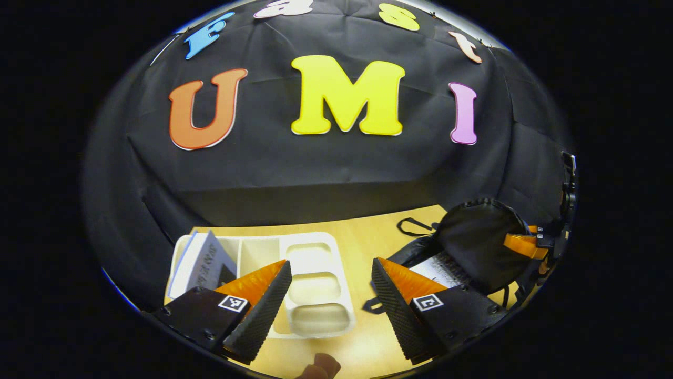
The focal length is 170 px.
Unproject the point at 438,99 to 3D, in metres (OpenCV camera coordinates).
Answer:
(0.364, -0.379, 0.420)

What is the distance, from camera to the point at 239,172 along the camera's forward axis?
0.45 m

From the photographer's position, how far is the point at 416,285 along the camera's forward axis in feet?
0.28

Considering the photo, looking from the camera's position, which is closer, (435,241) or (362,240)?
(435,241)

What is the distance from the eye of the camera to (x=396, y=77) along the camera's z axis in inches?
14.90

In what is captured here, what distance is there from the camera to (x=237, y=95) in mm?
340

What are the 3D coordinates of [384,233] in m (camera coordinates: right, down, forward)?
(0.169, 0.155, 0.555)

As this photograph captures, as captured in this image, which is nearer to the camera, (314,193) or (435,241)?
(435,241)

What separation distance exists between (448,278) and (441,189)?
1.475ft

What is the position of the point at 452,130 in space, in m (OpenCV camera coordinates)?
(0.443, -0.273, 0.480)

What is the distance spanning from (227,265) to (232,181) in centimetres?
32.0

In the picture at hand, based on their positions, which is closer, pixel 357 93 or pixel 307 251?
pixel 307 251

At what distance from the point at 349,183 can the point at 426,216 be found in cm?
38.1

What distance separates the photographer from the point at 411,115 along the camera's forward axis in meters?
0.45

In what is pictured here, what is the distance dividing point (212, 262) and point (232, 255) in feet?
0.35

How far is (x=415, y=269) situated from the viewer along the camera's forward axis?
360mm

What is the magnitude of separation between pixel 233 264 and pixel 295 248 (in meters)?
0.13

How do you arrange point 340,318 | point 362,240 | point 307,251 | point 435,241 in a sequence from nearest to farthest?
point 340,318, point 307,251, point 435,241, point 362,240

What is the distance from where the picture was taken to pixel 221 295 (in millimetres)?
62

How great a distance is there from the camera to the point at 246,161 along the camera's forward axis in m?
0.44

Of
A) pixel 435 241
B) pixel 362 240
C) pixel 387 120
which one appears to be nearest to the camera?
pixel 435 241

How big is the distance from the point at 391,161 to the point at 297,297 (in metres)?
0.51

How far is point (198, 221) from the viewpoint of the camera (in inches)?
19.65
